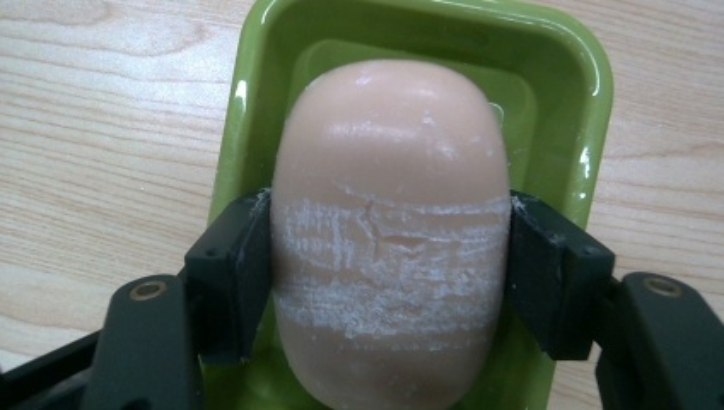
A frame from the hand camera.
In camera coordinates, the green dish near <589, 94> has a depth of 9.3 cm.
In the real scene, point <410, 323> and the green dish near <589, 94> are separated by 7.2 cm, point to point.
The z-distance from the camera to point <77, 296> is 12.9 cm.
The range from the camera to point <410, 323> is 7.8 cm.
